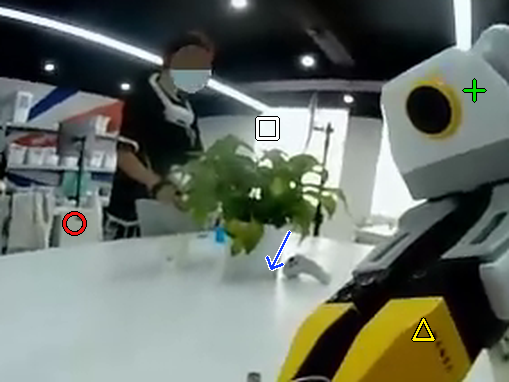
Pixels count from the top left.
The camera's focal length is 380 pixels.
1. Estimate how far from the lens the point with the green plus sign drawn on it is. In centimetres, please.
Around 13.7 cm
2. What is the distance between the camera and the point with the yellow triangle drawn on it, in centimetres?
Around 8.3 cm
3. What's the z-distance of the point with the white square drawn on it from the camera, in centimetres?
Around 574.8 cm
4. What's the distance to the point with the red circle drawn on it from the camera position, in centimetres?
Around 304.5 cm
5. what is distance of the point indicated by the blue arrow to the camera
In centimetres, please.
Around 88.5 cm
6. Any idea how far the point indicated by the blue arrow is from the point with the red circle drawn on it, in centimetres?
Around 268.9 cm
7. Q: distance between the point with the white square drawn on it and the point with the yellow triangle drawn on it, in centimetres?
Around 575.2 cm
